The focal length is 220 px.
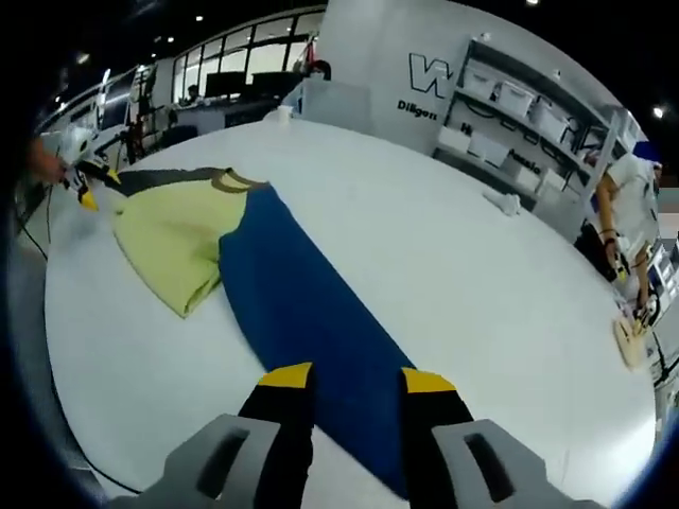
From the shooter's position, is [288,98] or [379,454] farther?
[288,98]

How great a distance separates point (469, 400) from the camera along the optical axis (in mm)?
167

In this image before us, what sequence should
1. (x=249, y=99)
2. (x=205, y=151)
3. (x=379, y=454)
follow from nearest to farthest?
(x=379, y=454), (x=205, y=151), (x=249, y=99)

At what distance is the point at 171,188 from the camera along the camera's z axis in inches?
12.45

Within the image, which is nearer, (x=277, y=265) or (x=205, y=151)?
(x=277, y=265)

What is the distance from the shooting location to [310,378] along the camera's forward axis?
9.6cm

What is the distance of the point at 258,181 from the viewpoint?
0.380 meters

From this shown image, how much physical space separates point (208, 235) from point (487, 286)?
15.72 inches

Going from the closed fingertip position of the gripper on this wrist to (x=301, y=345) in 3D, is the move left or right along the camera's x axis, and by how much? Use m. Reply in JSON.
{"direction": "left", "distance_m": 0.054}

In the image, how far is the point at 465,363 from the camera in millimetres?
197

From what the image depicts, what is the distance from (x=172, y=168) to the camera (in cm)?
39.0

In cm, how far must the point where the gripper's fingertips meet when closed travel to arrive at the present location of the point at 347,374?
5.8

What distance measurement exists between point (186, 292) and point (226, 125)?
2.253m

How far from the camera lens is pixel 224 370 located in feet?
0.489

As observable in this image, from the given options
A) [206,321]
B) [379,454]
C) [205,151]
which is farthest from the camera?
[205,151]

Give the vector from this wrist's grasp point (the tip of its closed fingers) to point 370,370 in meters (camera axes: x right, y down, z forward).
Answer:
(0.005, 0.036, 0.049)

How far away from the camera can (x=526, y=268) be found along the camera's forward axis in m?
0.365

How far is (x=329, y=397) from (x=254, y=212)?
261 millimetres

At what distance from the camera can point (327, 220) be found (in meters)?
0.327

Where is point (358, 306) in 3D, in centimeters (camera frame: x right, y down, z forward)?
(0.7, 4.3, 22.4)

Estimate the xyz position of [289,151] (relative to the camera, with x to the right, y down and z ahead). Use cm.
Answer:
(-16.8, -30.6, 53.4)

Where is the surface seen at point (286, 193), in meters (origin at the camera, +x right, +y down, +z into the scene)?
(-0.111, -0.123, 0.363)

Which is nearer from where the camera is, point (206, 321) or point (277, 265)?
point (206, 321)

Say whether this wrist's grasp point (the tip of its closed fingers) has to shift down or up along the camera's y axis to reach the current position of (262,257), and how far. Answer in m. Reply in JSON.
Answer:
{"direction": "up", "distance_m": 0.064}

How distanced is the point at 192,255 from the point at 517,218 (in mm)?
823

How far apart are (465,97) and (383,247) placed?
220.8 centimetres

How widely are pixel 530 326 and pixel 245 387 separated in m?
0.372
